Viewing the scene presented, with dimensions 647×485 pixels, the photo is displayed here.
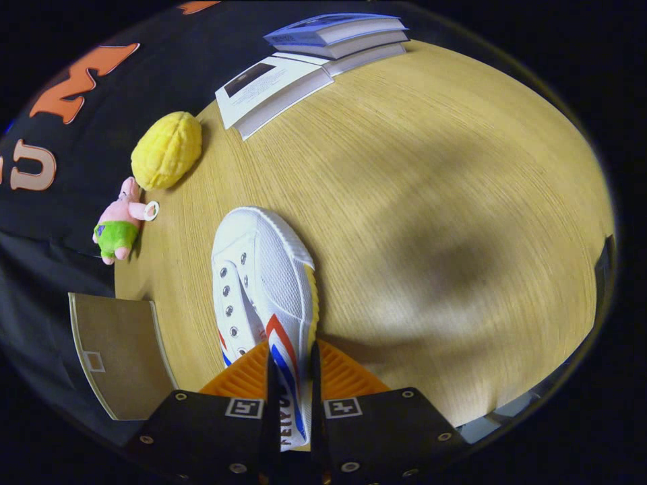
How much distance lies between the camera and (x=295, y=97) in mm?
241

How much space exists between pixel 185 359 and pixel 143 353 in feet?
0.31

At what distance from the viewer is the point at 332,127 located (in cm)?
20.8

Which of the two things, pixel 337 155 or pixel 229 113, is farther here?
pixel 229 113

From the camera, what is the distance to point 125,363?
0.628ft

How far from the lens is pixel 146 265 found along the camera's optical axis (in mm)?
367

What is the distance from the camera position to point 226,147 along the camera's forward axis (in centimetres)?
28.8

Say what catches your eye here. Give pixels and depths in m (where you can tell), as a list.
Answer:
- white shoe (262,283)
- flat brownish panel (117,353)
- open booklet (270,86): 0.234 m
- yellow plush toy (166,149): 0.269 m
- wooden desk (430,202): 0.161 m

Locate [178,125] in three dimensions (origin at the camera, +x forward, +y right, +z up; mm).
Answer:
(268, -237, 238)

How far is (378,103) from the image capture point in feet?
0.61

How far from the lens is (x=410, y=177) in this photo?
0.17 meters

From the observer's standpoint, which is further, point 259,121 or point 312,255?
point 259,121

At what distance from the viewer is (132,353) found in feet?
0.71

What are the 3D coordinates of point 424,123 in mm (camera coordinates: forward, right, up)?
(165, 100, 129)

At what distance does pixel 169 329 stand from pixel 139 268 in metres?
0.23

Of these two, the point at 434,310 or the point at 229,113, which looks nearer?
the point at 434,310

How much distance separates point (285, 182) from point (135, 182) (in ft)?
1.94

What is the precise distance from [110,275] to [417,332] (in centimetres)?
126.9
